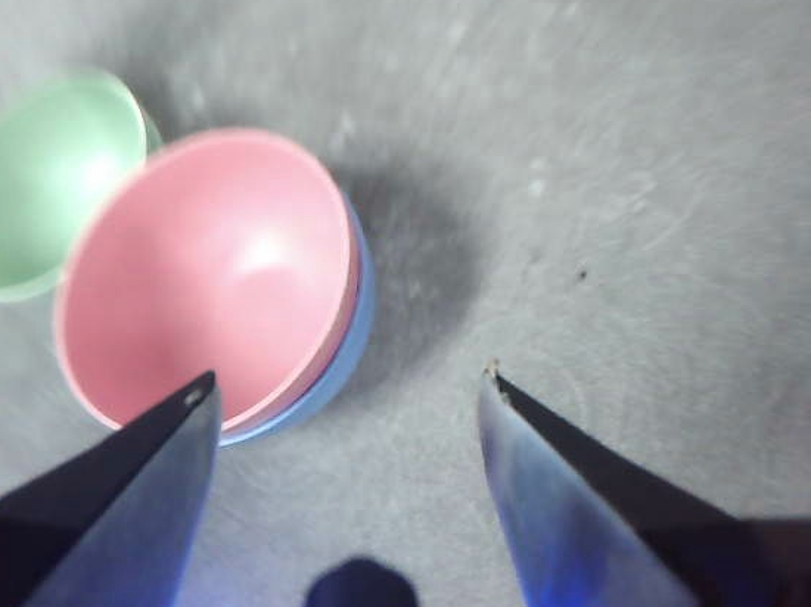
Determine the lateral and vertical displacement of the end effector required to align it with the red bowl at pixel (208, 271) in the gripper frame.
3.2 inches to the left / 2.9 inches down

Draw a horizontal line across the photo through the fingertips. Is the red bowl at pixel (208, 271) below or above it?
above

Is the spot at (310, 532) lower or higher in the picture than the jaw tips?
lower

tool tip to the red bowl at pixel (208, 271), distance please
around 10.5 inches

